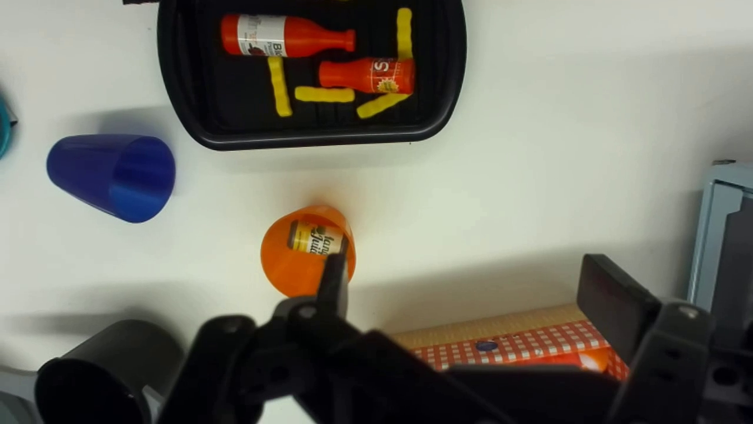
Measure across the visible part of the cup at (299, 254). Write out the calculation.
True size ≈ 8.1 cm
Opposite edges: (263, 269), (351, 234)
Apparent size = √((351 - 263)² + (269 - 234)²) = 95 px
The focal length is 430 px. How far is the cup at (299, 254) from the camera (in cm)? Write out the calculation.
Depth = focal length × true size / apparent size = 430 × 8.1 / 95 = 36.7 cm
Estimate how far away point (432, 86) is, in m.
0.380
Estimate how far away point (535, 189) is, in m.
0.409
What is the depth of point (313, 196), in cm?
42.0
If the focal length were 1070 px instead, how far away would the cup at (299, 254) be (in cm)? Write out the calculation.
Depth = focal length × true size / apparent size = 1070 × 8.1 / 95 = 91.2 cm
